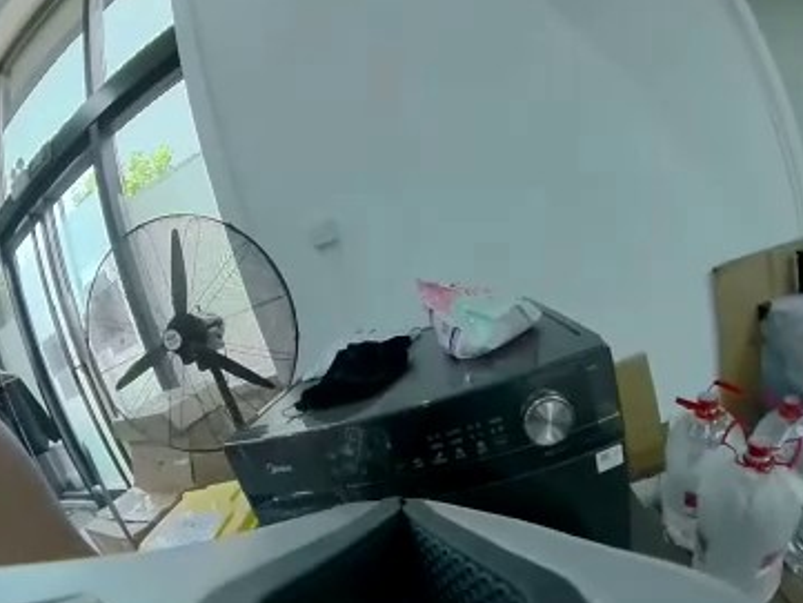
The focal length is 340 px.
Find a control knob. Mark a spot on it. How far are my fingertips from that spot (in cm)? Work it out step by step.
Where the fingertips would meet: pixel (388, 498), depth ≈ 10.7 cm
Control knob: pixel (548, 419), depth ≈ 37.9 cm
Forward = object depth − fingertip depth = 37.9 − 10.7 = 27.2 cm
Right of the fingertips ≈ 17.0 cm
Down from the fingertips ≈ 4.2 cm
Total distance = √(forward² + right² + down²) = √(27.2² + 17.0² + 4.2²) = 32.3 cm
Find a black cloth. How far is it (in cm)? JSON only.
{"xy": [361, 370], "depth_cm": 58.6}
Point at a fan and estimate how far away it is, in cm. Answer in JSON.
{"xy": [192, 325], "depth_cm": 92.5}
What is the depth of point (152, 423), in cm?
116.5
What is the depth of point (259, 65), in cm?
97.5
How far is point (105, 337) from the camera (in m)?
1.66
